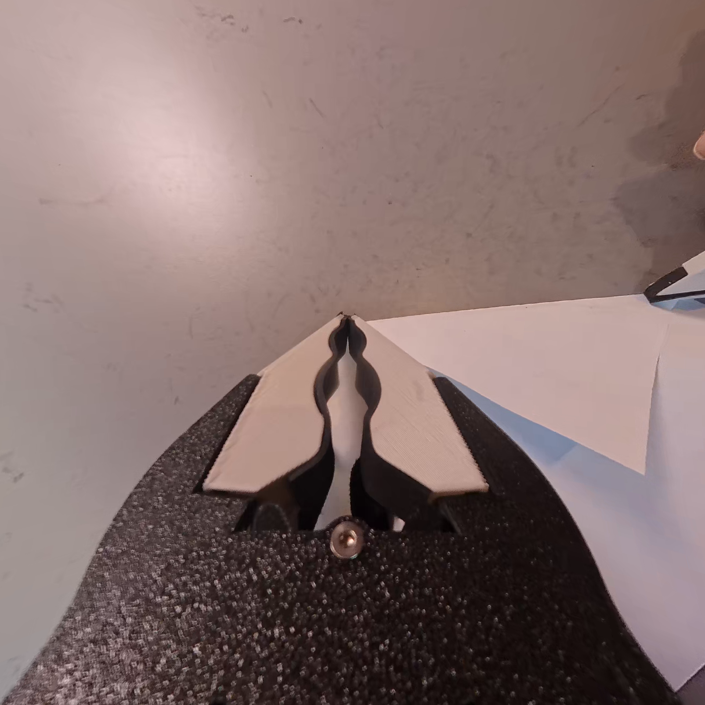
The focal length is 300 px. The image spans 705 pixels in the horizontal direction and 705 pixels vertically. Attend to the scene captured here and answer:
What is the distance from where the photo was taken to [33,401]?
15.4 centimetres

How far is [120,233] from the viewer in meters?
0.162

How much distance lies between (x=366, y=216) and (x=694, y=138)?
17.9 centimetres

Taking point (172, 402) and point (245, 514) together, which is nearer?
point (245, 514)

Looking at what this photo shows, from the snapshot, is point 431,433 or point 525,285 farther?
point 525,285

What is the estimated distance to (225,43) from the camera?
17.3cm

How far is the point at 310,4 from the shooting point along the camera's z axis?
174mm

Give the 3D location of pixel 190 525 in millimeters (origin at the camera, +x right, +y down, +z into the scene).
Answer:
(-32, 34, 58)

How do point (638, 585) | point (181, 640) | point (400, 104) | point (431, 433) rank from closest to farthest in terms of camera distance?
point (181, 640)
point (431, 433)
point (638, 585)
point (400, 104)

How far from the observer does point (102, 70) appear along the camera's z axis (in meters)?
0.173

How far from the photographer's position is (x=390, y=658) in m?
0.040

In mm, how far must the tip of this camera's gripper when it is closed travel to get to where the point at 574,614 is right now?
125

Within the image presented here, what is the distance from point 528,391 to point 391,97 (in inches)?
6.96

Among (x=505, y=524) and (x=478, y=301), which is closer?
(x=505, y=524)

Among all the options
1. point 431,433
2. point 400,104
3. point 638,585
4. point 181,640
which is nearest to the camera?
point 181,640

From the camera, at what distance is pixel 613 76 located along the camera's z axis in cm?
16.3

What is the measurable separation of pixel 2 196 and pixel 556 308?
1.013 feet

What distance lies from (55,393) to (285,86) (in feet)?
0.687

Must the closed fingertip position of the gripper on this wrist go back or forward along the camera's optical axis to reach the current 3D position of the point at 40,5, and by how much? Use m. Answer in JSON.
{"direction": "forward", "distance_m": 0.026}

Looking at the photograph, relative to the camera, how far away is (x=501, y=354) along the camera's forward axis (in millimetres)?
150

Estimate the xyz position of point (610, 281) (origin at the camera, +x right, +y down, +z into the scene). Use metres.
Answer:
(0.133, -0.037, 0.152)

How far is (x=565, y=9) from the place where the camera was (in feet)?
0.552

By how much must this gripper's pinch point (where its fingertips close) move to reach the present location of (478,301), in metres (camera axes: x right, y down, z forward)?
(0.065, -0.012, 0.001)

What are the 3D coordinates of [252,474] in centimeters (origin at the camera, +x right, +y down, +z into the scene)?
(-2.3, 2.8, 6.7)

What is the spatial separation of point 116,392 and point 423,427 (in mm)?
159

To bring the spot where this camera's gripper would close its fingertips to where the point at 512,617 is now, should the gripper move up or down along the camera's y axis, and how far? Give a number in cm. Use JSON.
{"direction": "down", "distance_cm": 5.3}

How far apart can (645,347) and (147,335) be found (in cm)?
25.5
